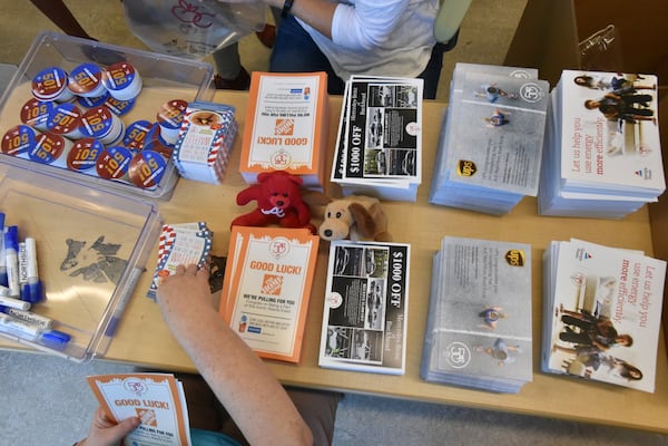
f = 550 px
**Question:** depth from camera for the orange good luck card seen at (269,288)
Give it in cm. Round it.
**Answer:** 85

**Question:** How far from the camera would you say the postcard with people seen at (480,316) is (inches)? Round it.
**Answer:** 31

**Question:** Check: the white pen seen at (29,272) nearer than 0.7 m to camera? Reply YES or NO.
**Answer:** NO

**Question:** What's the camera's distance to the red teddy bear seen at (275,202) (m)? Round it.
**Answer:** 0.86

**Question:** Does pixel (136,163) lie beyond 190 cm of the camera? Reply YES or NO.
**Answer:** NO

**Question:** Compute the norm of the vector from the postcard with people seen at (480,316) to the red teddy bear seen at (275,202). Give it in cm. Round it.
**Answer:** 35

